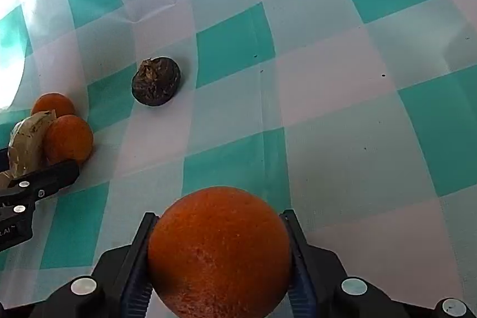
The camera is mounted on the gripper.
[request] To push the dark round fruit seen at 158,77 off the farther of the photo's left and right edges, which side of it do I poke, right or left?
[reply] left
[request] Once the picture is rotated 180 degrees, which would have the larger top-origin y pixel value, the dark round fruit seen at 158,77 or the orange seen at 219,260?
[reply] the dark round fruit
